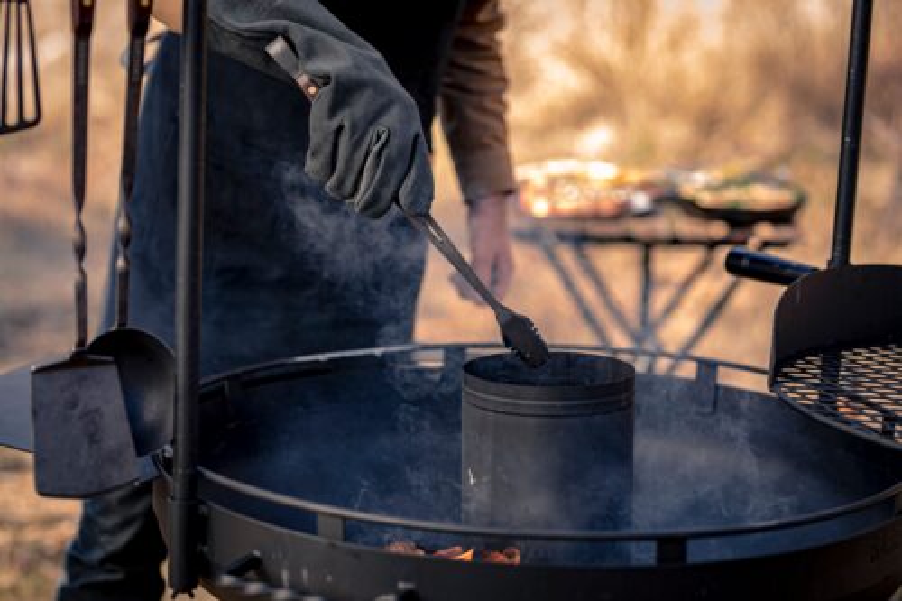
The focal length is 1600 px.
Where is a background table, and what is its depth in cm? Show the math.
Location: (648, 249)
Edges: (522, 239), (796, 239)
Span in pixels = 796 - 522 = 274 px
Real span: about 64.0 cm
Distance from the camera = focal length * real span / span in pixels = 1600 * 64.0 / 274 = 373.7 cm
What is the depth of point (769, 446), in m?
2.254
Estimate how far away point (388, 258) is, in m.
2.606
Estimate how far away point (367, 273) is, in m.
2.599
